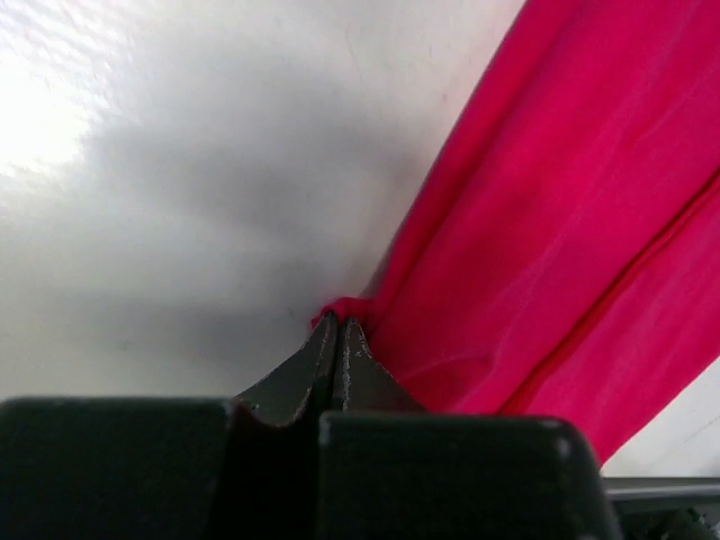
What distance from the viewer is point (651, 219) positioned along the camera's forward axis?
0.180 metres

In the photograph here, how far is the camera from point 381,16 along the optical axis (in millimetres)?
110

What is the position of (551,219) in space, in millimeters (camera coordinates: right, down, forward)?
(67, -18, 152)

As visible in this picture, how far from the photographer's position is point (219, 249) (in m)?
0.124

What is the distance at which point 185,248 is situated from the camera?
0.394 ft

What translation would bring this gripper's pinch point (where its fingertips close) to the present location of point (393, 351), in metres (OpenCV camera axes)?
(0.018, 0.010, 0.006)

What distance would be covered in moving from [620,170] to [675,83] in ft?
0.105

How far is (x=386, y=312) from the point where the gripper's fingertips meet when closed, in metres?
0.016

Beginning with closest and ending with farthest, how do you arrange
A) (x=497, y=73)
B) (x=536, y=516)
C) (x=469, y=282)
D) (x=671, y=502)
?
(x=536, y=516) → (x=497, y=73) → (x=469, y=282) → (x=671, y=502)

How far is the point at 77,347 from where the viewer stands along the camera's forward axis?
0.400 ft

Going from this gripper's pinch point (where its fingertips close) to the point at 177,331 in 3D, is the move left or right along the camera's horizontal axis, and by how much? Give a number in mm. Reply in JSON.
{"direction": "left", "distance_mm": 48}

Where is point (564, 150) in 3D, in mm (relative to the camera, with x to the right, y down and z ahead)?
(67, -40, 142)

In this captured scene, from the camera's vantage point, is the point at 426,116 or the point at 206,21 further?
the point at 426,116

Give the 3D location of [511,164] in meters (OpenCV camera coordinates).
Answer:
(0.049, -0.034, 0.139)

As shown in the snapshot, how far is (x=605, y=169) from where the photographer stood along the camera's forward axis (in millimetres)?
155

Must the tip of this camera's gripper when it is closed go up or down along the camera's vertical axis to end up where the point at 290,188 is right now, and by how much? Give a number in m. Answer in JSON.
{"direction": "up", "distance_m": 0.041}

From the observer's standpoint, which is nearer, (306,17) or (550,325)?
(306,17)

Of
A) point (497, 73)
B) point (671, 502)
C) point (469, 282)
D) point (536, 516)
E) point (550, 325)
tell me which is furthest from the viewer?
point (671, 502)

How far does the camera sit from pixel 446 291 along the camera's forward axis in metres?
0.152

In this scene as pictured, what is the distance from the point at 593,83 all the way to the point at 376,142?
0.071 metres

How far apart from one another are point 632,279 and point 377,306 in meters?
0.121

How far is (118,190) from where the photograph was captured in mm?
108

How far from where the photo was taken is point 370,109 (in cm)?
12.1

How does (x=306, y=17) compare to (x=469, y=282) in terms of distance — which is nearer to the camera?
(x=306, y=17)

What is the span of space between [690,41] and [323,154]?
127mm

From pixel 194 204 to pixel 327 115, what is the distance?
4.3cm

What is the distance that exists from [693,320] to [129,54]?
274 millimetres
